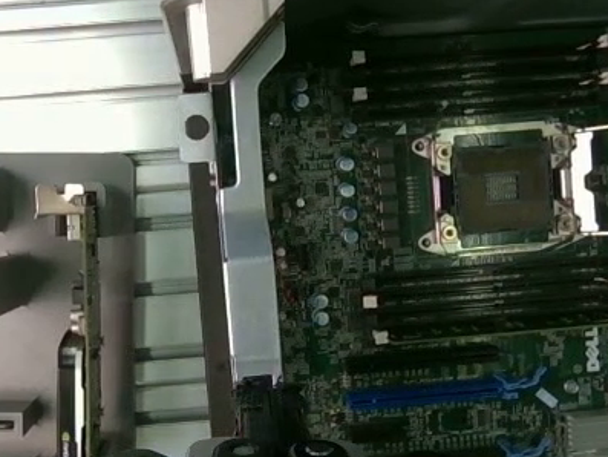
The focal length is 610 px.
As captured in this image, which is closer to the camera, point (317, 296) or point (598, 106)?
point (317, 296)

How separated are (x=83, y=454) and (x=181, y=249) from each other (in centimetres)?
13.1

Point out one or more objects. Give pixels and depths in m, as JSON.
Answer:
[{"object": "gpu", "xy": [86, 328], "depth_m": 0.279}, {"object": "green motherboard", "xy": [480, 313], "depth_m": 0.366}]

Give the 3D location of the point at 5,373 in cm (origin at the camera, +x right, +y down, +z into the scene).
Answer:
(-18.0, 8.8, 34.6)

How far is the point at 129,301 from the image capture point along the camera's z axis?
14.02 inches

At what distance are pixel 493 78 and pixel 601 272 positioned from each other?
130 millimetres

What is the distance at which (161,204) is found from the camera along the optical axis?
1.186 ft

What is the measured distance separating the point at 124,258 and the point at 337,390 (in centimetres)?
14.9

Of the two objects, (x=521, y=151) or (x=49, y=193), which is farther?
(x=521, y=151)

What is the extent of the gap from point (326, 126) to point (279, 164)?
35mm

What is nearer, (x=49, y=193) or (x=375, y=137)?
(x=49, y=193)

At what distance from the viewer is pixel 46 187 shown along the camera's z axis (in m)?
0.232

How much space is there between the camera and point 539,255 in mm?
370

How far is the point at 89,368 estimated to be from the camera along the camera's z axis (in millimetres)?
282

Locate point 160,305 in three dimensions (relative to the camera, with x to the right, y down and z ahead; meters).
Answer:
(-0.088, 0.047, 0.363)

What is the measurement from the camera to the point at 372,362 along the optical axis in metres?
0.359

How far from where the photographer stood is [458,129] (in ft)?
1.190

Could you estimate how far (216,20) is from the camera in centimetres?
20.0
